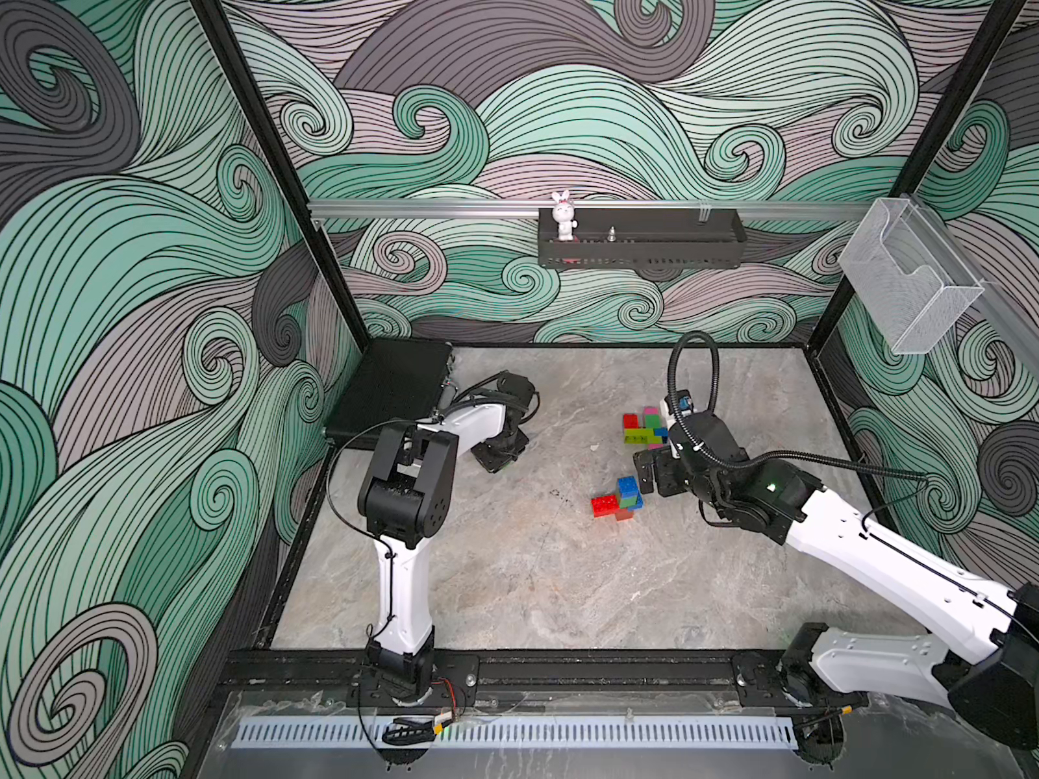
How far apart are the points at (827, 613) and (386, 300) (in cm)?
114.4
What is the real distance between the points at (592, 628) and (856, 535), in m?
0.494
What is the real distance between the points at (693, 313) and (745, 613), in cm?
69.9
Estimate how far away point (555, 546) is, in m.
0.896
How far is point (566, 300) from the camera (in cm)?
117.9
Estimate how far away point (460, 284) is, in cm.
114.5
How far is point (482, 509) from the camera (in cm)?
94.4
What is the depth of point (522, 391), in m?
0.864
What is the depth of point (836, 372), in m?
1.192
